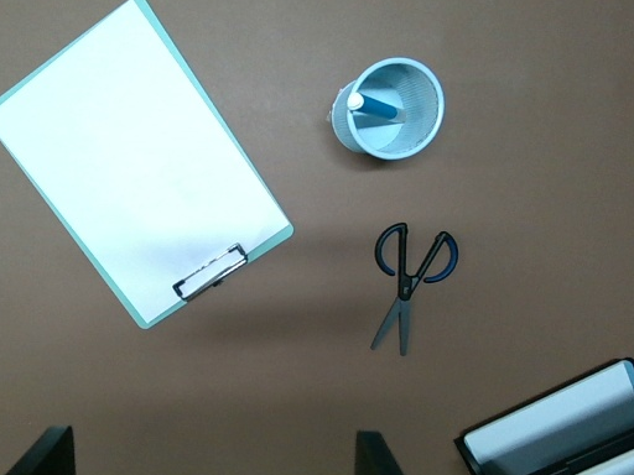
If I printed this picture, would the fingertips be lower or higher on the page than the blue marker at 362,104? Lower
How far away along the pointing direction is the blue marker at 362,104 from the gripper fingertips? 280 mm
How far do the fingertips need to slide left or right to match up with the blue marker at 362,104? Right 112 mm
